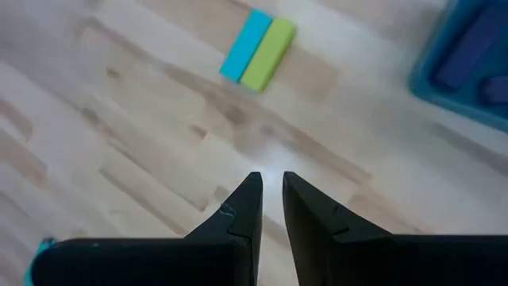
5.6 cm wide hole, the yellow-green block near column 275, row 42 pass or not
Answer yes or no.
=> Yes
